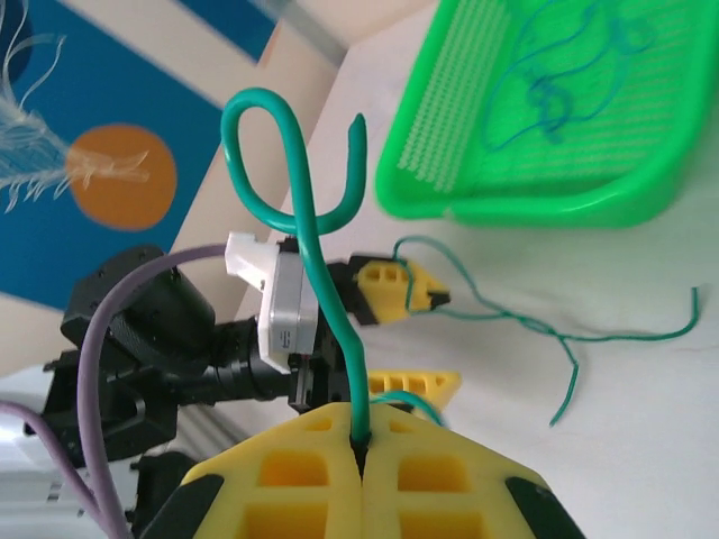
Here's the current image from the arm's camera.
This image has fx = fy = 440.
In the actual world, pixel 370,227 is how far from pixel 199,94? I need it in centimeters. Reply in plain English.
Straight-line distance, pixel 370,227 to pixel 199,94: 41.0 centimeters.
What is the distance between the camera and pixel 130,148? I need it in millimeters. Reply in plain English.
The estimated depth of pixel 130,148 from the camera is 683 millimeters.
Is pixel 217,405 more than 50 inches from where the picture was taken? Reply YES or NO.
NO
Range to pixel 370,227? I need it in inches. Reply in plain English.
The distance between the lens and pixel 370,227 is 22.6 inches.
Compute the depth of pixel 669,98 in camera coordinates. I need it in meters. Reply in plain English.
From the viewpoint of this photo, pixel 669,98 is 0.345 meters away.
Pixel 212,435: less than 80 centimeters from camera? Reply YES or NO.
YES
